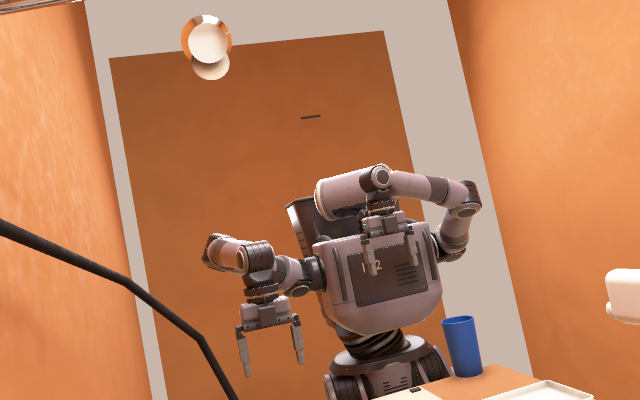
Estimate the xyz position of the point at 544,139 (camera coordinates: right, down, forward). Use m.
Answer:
(1.072, -0.289, 2.380)

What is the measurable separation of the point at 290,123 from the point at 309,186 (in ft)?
1.63

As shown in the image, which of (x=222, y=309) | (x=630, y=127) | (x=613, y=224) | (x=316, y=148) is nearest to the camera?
(x=630, y=127)

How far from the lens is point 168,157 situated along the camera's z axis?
11.579ft

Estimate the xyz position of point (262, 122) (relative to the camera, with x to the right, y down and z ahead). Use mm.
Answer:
(-428, -577, 3711)

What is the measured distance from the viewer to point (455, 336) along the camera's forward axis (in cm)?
108.7

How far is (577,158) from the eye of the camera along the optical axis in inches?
86.63

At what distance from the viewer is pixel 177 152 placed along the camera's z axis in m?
3.55

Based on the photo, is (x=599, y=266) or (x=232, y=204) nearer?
(x=599, y=266)

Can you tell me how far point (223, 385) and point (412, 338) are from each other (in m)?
0.65

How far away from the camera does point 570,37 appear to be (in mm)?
2118

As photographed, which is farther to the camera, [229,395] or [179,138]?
[179,138]

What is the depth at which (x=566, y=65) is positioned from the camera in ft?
7.11

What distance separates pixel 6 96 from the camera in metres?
1.09

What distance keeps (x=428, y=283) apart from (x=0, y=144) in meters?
1.12

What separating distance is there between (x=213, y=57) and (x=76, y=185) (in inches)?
23.73

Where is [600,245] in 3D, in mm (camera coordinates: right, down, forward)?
(1216, 197, 2161)

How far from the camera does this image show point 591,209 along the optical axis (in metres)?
2.17

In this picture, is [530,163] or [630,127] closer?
[630,127]

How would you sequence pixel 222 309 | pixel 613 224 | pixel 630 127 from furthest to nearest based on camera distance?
pixel 222 309
pixel 613 224
pixel 630 127

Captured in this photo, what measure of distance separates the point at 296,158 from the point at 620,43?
228.4 cm

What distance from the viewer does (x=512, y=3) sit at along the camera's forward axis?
7.965 ft

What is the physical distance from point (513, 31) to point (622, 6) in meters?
0.64
